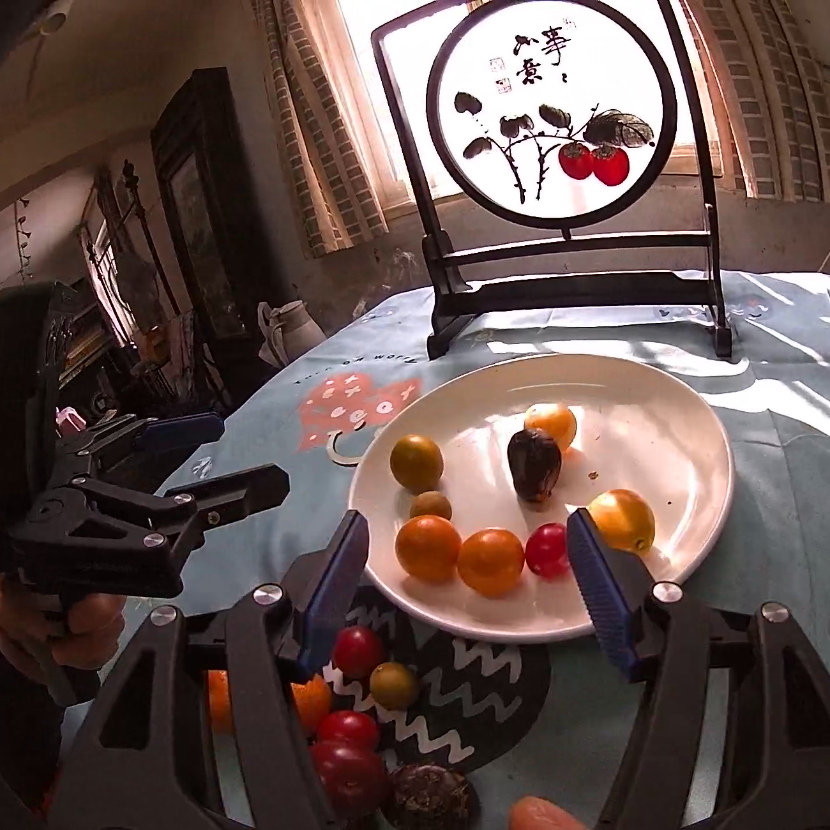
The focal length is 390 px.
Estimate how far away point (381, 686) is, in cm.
15.6
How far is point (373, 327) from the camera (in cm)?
63.3
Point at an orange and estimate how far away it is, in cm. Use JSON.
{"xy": [491, 560], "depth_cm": 18.7}
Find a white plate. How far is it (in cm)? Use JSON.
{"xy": [650, 436], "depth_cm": 26.7}
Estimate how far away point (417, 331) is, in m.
0.570
